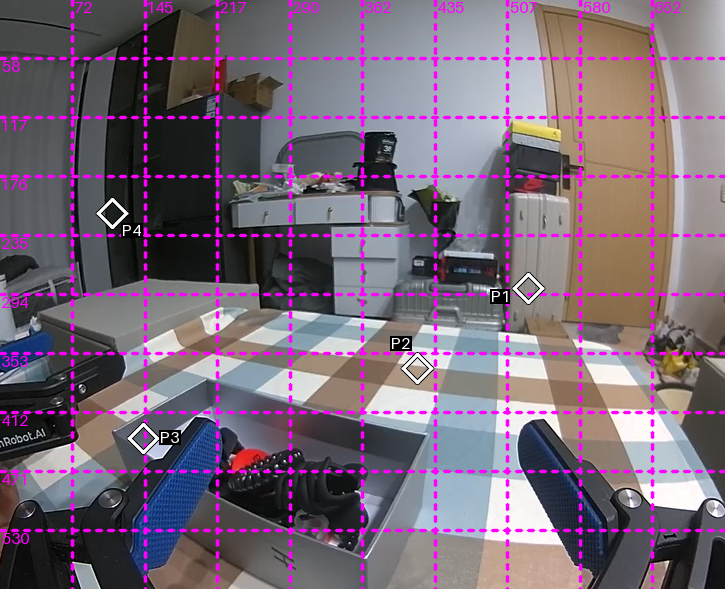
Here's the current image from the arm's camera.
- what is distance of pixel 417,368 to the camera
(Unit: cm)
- 42 cm.
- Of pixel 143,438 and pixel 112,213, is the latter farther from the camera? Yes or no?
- Yes.
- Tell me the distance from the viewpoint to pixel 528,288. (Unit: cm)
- 151 cm.
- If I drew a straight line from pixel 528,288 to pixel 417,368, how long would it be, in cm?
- 129 cm.
